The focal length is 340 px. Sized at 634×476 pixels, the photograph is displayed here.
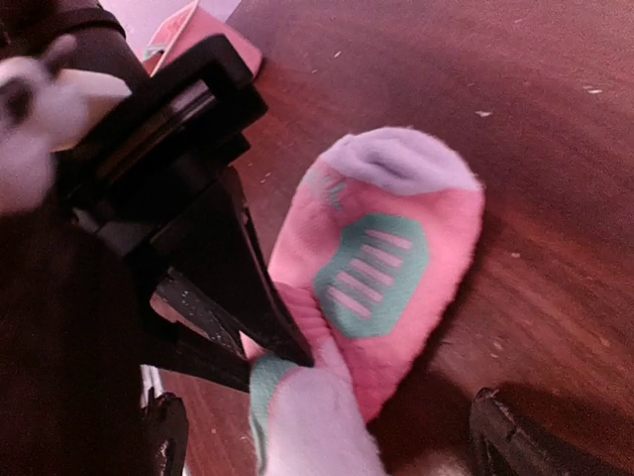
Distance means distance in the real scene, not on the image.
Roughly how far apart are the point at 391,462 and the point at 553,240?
0.097m

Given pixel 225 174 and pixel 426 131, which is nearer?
pixel 225 174

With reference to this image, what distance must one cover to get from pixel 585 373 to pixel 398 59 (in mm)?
161

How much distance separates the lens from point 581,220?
0.276ft

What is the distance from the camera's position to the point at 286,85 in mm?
224

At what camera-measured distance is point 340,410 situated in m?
0.091

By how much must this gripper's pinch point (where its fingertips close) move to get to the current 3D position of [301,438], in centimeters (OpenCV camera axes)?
(-0.7, 0.2, -1.0)

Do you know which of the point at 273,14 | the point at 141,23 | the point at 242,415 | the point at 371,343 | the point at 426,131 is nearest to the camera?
the point at 371,343

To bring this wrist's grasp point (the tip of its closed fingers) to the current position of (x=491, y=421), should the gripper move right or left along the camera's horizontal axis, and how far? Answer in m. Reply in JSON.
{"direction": "right", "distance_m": 0.042}

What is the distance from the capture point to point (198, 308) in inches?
4.76

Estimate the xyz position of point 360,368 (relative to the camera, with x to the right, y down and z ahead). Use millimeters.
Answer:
(13, 46, 112)

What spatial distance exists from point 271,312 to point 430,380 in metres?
0.061

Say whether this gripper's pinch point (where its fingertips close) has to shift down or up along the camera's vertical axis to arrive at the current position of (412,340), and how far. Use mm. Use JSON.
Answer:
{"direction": "up", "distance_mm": 19}

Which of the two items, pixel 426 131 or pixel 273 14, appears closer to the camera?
pixel 426 131

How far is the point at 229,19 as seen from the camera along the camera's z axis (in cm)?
40.4

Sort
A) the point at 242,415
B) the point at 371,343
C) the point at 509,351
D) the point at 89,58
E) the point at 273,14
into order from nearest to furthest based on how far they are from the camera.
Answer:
the point at 89,58 → the point at 509,351 → the point at 371,343 → the point at 242,415 → the point at 273,14

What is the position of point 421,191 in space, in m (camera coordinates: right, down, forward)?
(0.033, -0.014, 0.106)

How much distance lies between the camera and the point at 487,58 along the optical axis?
4.73 inches

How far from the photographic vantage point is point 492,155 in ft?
0.365

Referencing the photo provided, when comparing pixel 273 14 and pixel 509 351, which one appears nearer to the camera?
pixel 509 351

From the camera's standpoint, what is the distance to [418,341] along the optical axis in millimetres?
107

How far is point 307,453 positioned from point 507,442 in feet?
0.170

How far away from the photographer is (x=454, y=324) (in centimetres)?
10.6

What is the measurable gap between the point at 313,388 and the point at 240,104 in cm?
8.3

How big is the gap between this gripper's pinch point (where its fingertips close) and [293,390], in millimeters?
13

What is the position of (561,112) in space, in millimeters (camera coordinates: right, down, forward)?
(86, -45, 94)

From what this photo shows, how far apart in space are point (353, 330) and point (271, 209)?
3.92 inches
